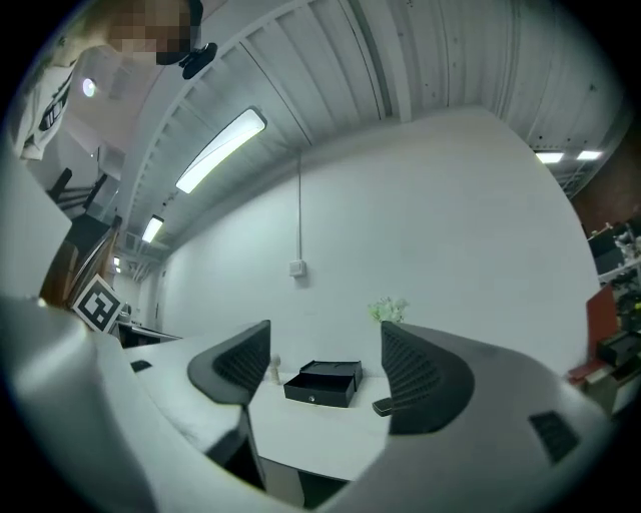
Query: Checking: how far is the box at (324, 381) from my camera right now?
Result: about 0.522 m
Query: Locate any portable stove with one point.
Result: not found
